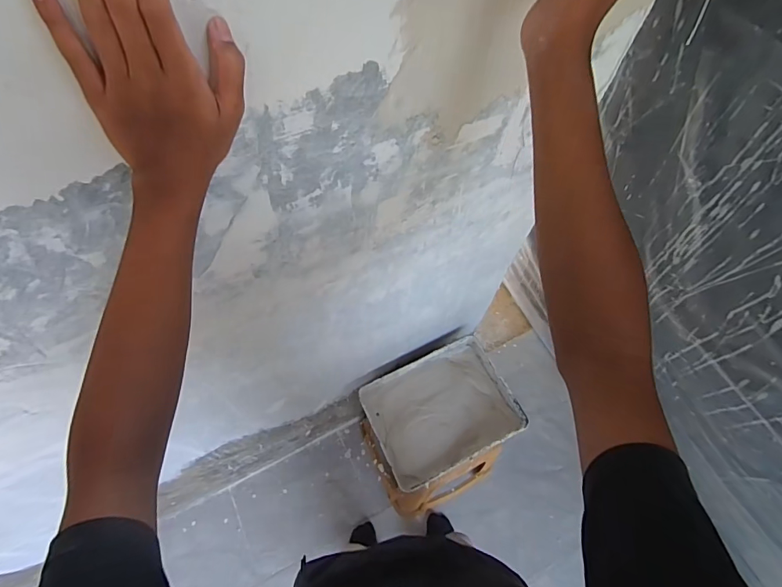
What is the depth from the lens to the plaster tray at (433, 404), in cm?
110.6
